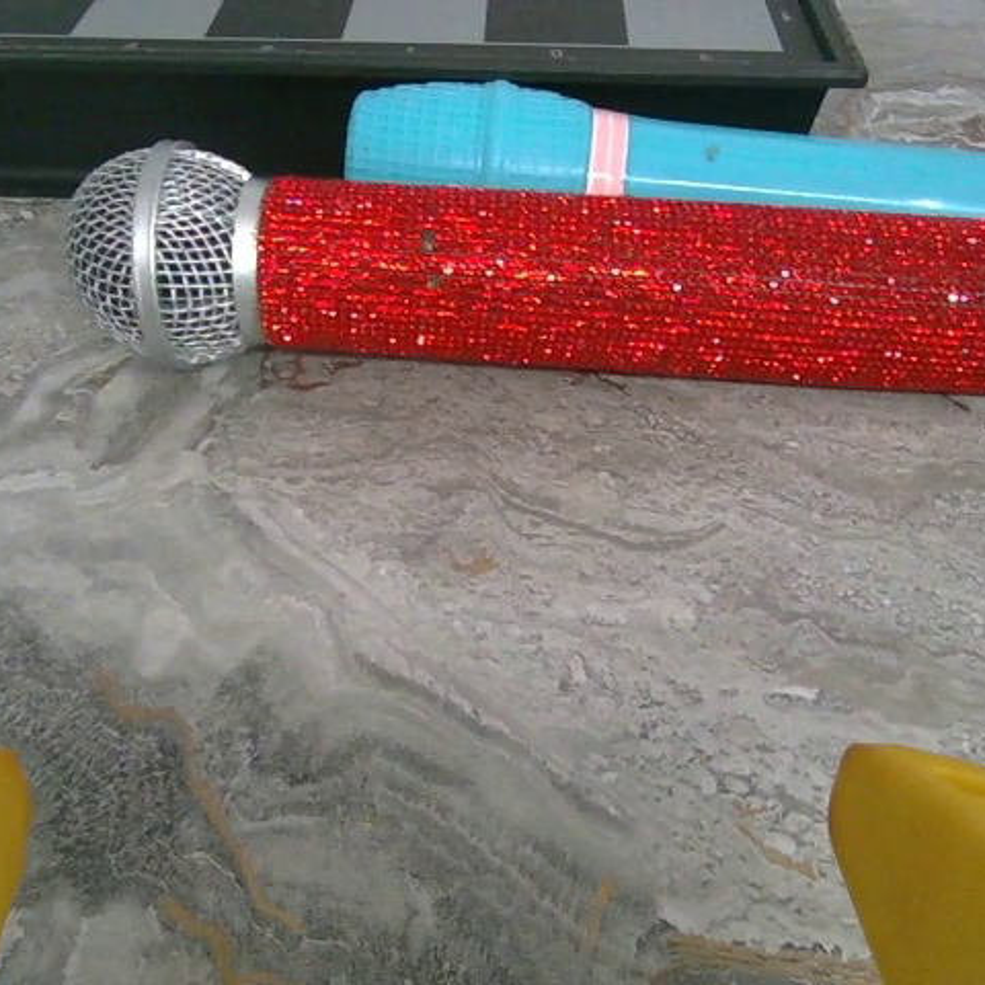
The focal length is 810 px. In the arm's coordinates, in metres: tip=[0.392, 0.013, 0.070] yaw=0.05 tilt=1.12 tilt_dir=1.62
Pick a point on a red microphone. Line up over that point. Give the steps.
Red microphone: at (631, 288)
Spot straight below the gripper: (428, 899)
Offset right in the picture ≈ 0.045 m
Offset up in the picture ≈ 0.113 m
Picture right, in the arm's axes = (cos(yaw), sin(yaw)) = (cos(0.05), sin(0.05)) = (0.999, 0.050)
Picture up, in the arm's axes = (-sin(yaw), cos(yaw)) = (-0.050, 0.999)
Move = offset right × picture right + offset up × picture up = 0.045 × (0.999, 0.050) + 0.113 × (-0.050, 0.999) = (0.039, 0.115) m
New position = tip + move = (0.392, 0.013) + (0.039, 0.115) = (0.431, 0.128) m
Length of the move = √(0.039² + 0.115²) = 0.121 m
Lined up before the move (within 0.02 m)? 0.121 ≥ 0.02, so no
